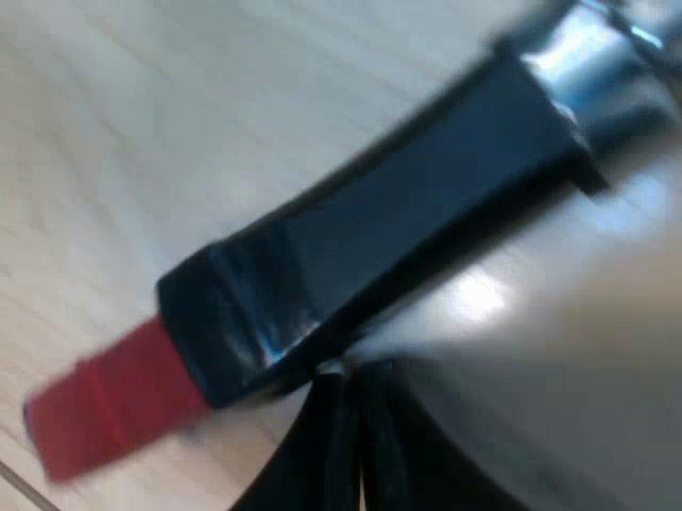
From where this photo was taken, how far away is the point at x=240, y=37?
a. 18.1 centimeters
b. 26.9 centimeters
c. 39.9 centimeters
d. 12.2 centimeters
d
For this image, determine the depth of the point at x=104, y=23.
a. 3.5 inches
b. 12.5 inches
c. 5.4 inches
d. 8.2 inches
c
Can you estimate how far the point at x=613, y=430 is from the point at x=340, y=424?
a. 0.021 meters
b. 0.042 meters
b
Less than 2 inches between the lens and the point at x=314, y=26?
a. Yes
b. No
b
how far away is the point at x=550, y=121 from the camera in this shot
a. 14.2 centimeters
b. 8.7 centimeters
b
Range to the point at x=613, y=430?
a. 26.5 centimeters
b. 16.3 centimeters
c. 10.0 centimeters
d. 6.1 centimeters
c
